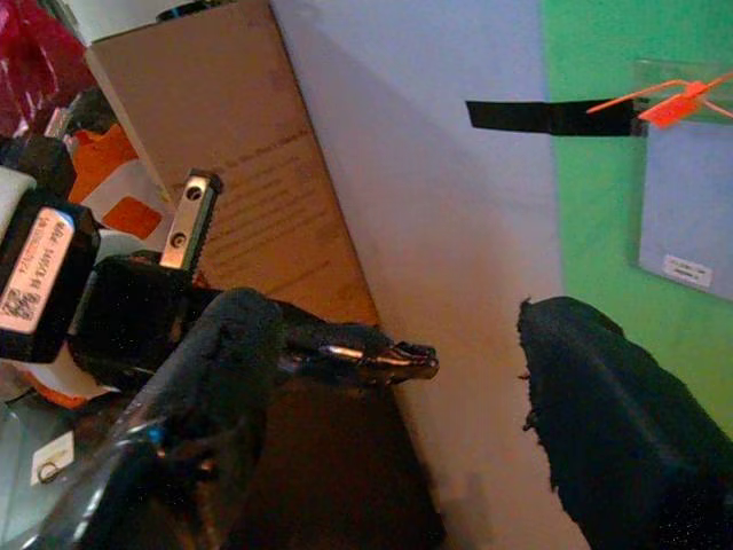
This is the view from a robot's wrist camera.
Say the depth of the spot at (x=277, y=136). Tell me briefly.

That's 51.4 cm.

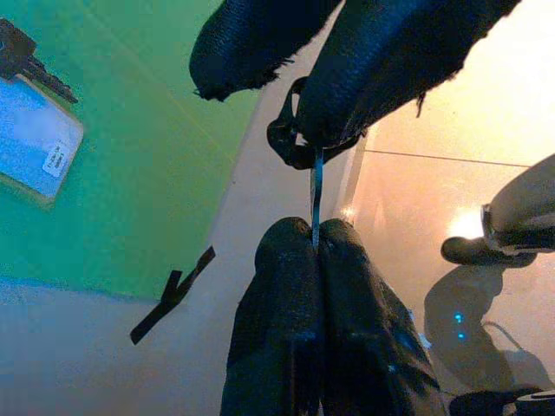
Say the depth of the spot at (x=461, y=312). Tell me briefly.

That's 73.2 cm.

